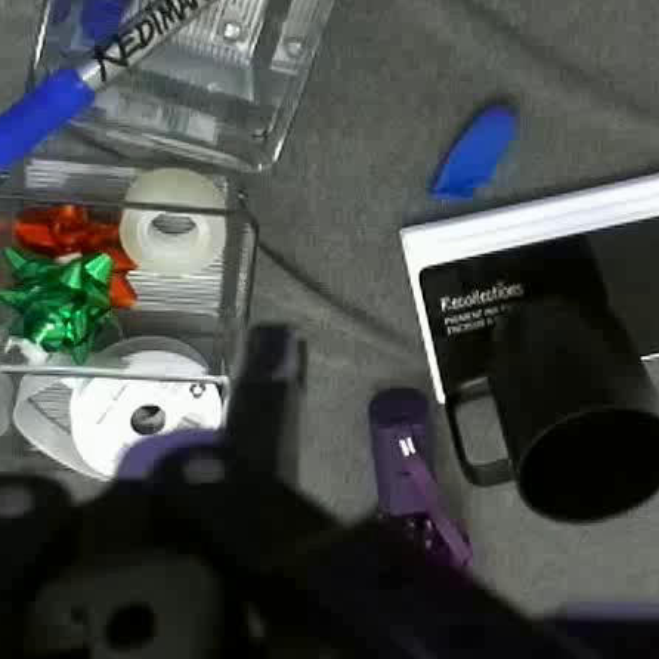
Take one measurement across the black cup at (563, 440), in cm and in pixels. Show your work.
True size ~ 11.7 cm
Edge pixels: (504, 317), (602, 519)
Size in the image = sqrt((602 - 504)**2 + (519 - 317)**2) = 225 px
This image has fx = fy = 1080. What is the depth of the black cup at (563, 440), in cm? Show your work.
Depth = focal length * true size / size in the image = 1080 * 11.7 / 225 = 56.2 cm
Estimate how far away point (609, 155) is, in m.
0.575
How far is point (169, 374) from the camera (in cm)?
59.5
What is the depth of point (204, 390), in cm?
60.8
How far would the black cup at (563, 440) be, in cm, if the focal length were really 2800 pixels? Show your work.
Depth = focal length * true size / size in the image = 2800 * 11.7 / 225 = 145.6 cm
